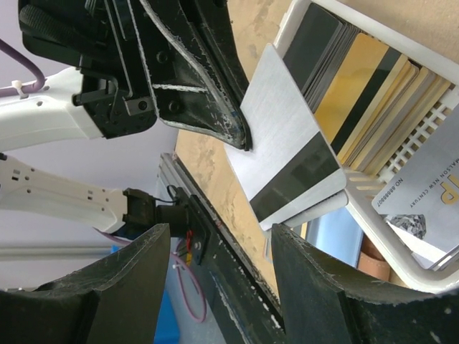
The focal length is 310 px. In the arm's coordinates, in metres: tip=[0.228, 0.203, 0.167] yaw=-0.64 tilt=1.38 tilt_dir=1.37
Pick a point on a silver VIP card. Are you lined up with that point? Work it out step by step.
Silver VIP card: at (452, 191)
Going straight down, the gripper lands at: (383, 238)
Gap right in the image ~ 0.040 m
Gap up in the image ~ 0.023 m
Image right, in the arm's axes = (cos(yaw), sin(yaw)) = (cos(-0.64), sin(-0.64)) = (0.802, -0.597)
Image up, in the arm's axes = (-sin(yaw), cos(yaw)) = (0.597, 0.802)
Move = gap right * image right + gap up * image up = 0.040 * (0.802, -0.597) + 0.023 * (0.597, 0.802) = (0.046, -0.005) m
Target = tip + move = (0.228, 0.203) + (0.046, -0.005) = (0.274, 0.198) m
Length of the move = sqrt(0.046**2 + (-0.005)**2) = 0.046 m
Lined up (within 0.02 m)? 0.046 >= 0.02, so no
